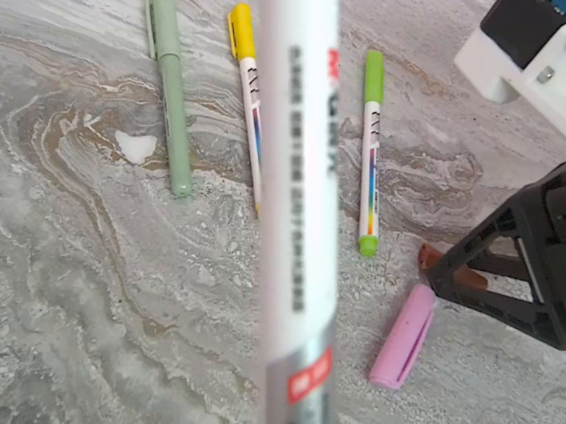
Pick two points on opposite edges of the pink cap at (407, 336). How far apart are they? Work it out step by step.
Physical size ≈ 5.6 cm
Edge pixels: (383, 385), (431, 289)
Size in pixels = √((431 - 383)² + (385 - 289)²) = 107 px
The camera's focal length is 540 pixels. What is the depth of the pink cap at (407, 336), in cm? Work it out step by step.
Distance = focal length · physical size / size in pixels = 540 · 5.6 / 107 = 28.3 cm
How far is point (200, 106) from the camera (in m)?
0.311
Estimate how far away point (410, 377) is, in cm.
27.6
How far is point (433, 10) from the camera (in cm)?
43.3
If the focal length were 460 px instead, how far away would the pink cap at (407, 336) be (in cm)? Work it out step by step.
Distance = focal length · physical size / size in pixels = 460 · 5.6 / 107 = 24.1 cm
